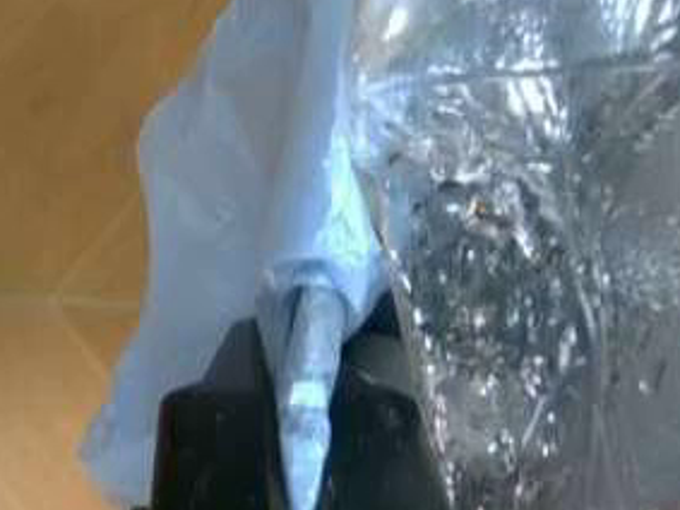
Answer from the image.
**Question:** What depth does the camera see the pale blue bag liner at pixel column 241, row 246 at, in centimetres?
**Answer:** 12.4 cm.

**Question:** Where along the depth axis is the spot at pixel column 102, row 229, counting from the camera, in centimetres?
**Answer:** 57.6 cm.

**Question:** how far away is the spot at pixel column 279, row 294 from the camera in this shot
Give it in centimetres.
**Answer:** 10.4 cm.

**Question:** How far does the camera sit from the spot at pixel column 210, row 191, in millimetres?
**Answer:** 132 mm.

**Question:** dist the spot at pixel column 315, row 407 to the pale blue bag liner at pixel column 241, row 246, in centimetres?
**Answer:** 3.6 cm.

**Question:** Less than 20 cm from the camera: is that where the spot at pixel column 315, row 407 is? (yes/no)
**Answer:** Yes.

